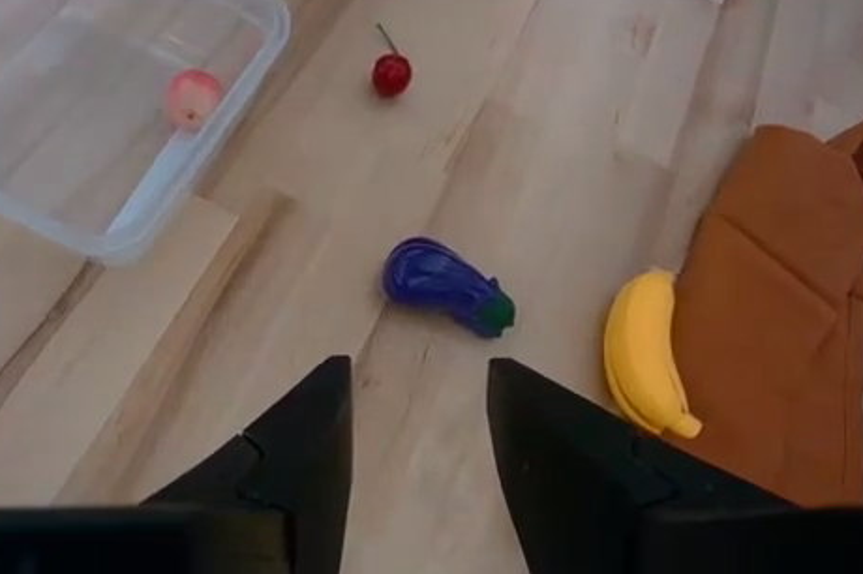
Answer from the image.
Determine whether the eggplant @ column 447, row 286 is wider than 1 centimeter. True or false?
Answer: True.
how long is the thing, the eggplant @ column 447, row 286
Report lengths in cm.
Answer: Around 7.3 centimeters.
Camera distance of the eggplant @ column 447, row 286? Report lengths in cm.
Answer: Around 31.4 centimeters.
